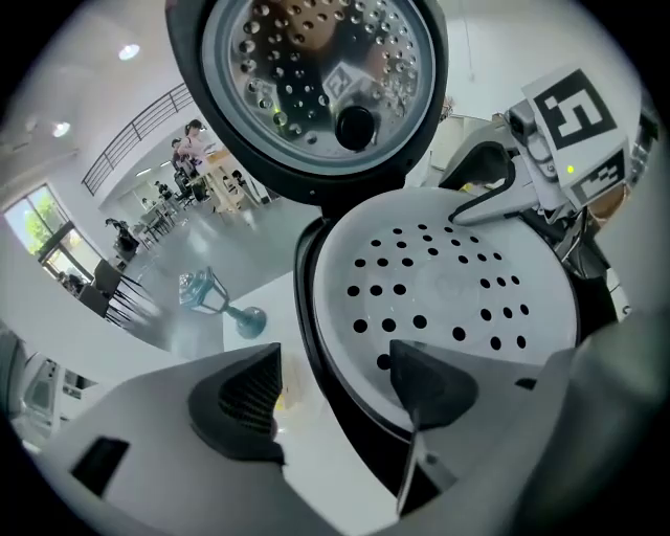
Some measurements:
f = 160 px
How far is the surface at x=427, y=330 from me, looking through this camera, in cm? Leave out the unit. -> 11.9
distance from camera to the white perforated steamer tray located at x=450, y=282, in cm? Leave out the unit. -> 13.3
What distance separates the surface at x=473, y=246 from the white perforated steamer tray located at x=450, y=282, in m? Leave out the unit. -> 0.047
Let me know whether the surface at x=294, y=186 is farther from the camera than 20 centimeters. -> No
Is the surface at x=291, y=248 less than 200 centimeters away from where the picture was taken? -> Yes
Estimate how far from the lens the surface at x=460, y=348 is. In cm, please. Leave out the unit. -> 10.8
